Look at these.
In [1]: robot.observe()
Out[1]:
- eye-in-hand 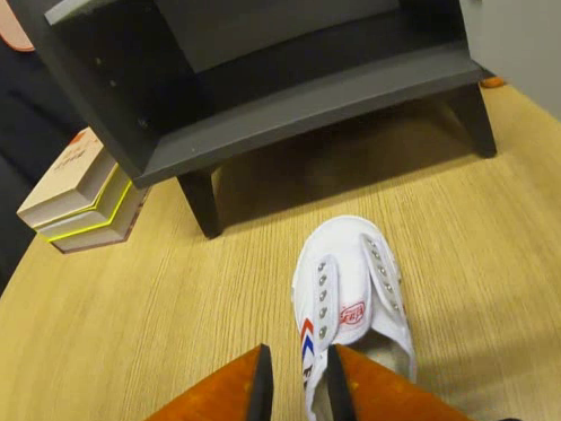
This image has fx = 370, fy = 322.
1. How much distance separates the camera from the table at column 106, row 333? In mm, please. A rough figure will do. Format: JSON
{"value_mm": 352}
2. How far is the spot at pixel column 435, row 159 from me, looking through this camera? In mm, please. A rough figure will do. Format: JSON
{"value_mm": 371}
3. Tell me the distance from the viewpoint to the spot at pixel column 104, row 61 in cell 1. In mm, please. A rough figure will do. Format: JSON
{"value_mm": 299}
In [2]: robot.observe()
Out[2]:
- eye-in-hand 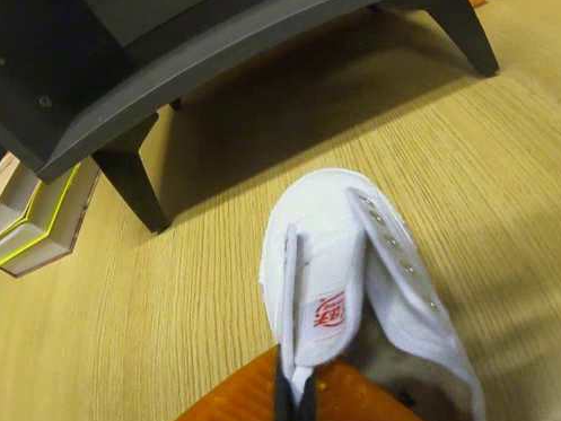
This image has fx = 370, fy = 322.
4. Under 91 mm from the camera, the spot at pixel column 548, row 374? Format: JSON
{"value": false}
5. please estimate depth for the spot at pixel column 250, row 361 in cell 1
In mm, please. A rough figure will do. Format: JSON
{"value_mm": 130}
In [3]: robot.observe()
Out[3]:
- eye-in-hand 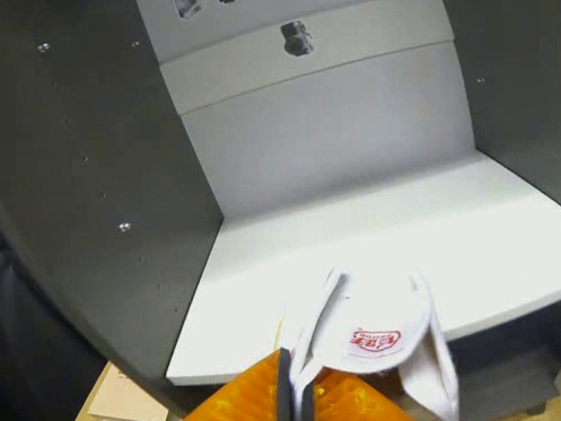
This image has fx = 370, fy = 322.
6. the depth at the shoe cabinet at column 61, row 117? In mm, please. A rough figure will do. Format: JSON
{"value_mm": 202}
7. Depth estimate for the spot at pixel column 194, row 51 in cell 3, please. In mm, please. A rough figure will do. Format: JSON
{"value_mm": 380}
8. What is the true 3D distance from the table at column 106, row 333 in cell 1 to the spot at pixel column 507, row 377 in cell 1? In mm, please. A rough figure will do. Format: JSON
{"value_mm": 377}
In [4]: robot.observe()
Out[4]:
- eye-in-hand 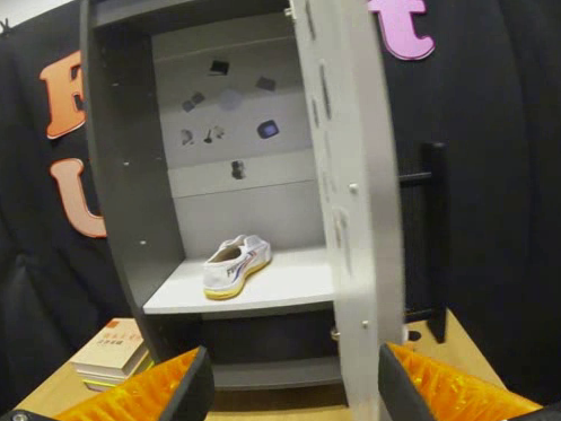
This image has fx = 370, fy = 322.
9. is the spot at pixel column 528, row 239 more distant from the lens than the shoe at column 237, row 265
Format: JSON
{"value": true}
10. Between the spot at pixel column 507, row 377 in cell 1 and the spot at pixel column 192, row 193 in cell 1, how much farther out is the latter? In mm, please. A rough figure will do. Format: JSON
{"value_mm": 193}
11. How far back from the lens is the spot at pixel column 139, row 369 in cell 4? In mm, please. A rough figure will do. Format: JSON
{"value_mm": 720}
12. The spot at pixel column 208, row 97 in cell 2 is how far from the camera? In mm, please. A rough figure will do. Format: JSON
{"value_mm": 453}
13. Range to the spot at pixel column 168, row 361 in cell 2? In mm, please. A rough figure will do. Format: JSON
{"value_mm": 215}
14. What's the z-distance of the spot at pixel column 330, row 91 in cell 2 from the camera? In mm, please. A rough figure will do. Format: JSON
{"value_mm": 331}
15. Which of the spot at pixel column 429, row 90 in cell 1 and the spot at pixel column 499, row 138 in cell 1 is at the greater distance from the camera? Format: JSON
{"value": "spot at pixel column 499, row 138 in cell 1"}
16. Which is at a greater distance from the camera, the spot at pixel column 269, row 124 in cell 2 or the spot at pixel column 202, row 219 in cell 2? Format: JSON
{"value": "spot at pixel column 269, row 124 in cell 2"}
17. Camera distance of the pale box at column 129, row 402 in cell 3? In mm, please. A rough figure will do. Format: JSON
{"value_mm": 433}
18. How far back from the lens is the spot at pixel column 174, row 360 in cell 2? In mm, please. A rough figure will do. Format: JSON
{"value_mm": 214}
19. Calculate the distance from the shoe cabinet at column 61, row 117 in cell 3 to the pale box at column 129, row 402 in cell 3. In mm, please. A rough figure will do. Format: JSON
{"value_mm": 456}
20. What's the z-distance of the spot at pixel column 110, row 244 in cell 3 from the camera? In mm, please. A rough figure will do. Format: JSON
{"value_mm": 223}
